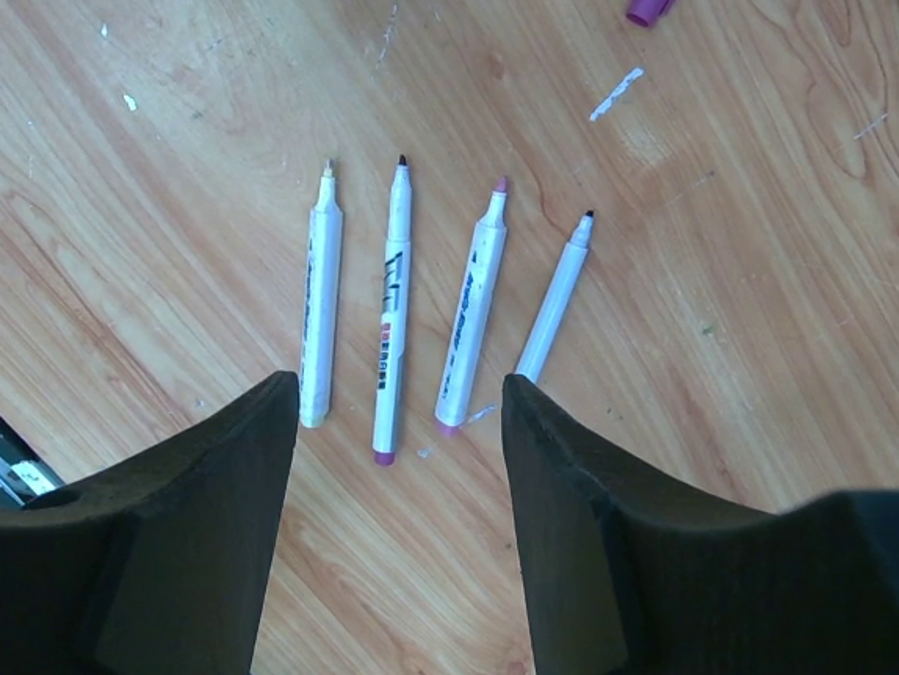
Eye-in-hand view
> Would you say the pink cap at (642, 16) is left or right of the gripper?
The answer is right.
> does the gripper's pointing line pass within 5cm of the pen at (400, 215)
yes
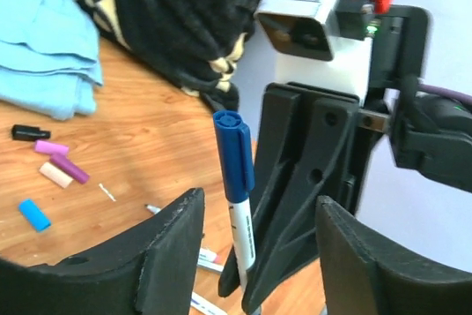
> Would you say the pink cap at (45, 146) is left or right of the gripper?
The answer is left.
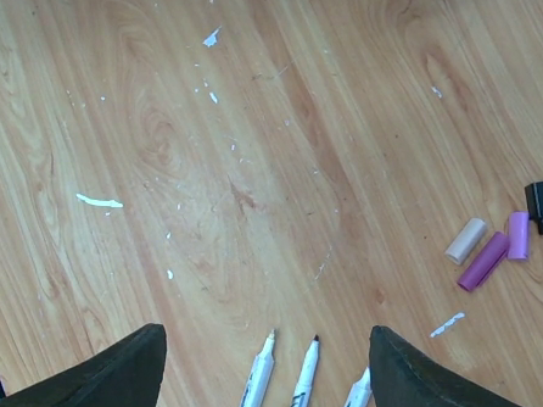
> Would you say the pink cap at (491, 255) is left or right of the gripper?
The answer is right.
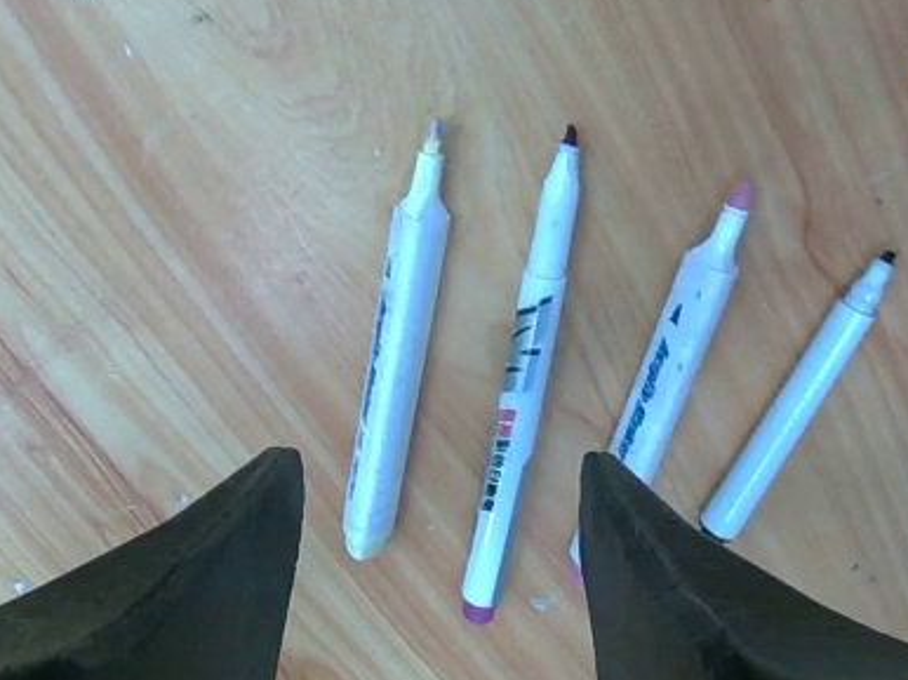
> Would you say the pen at (539, 302) is left or right of the gripper?
The answer is right.
